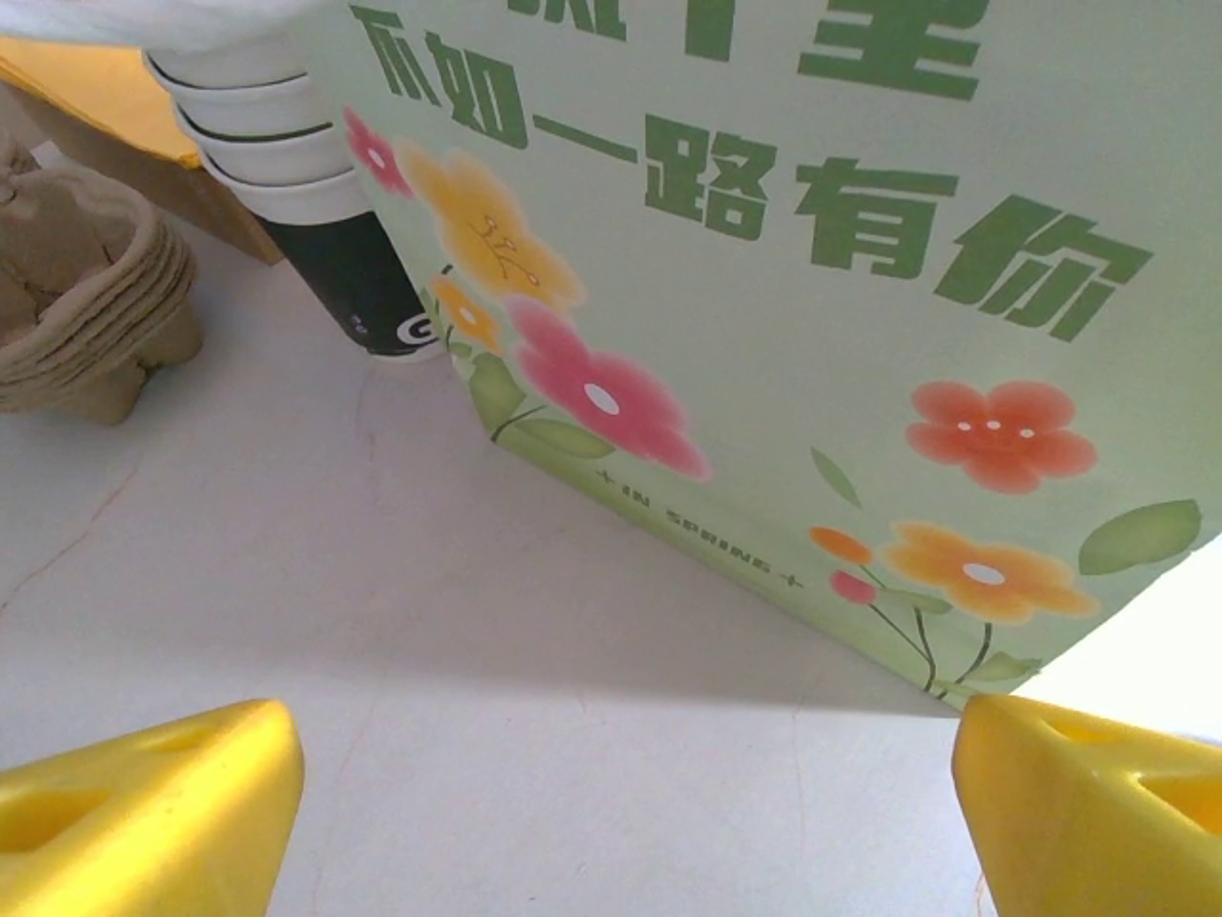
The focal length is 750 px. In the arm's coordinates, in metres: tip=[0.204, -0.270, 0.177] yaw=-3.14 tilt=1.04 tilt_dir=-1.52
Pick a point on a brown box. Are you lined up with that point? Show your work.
Brown box: pixel (188, 191)
Where the gripper would land if it went straight down: (672, 866)
Error right in the picture ≈ -0.226 m
Error up in the picture ≈ 0.292 m
Picture right, in the arm's axes = (cos(yaw), sin(yaw)) = (cos(-3.14), sin(-3.14)) = (-1.000, -0.002)
Picture up, in the arm's axes = (-sin(yaw), cos(yaw)) = (0.002, -1.000)
Move = error right × picture right + error up × picture up = -0.226 × (-1.000, -0.002) + 0.292 × (0.002, -1.000) = (0.227, -0.292) m
Target = tip + move = (0.204, -0.270) + (0.227, -0.292) = (0.431, -0.562) m
Distance to move = √(0.227² + (-0.292)²) = 0.370 m
Lined up (within 0.02 m)? 0.370 ≥ 0.02, so no
